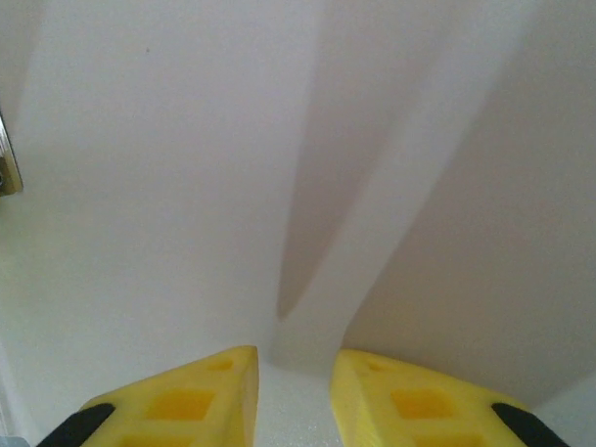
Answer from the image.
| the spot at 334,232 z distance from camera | 7.8cm. |
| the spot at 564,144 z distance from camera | 6.0cm. |
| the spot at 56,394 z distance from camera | 14.2cm. |
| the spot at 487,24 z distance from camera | 6.0cm. |
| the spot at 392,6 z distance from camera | 6.4cm. |
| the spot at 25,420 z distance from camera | 15.7cm. |
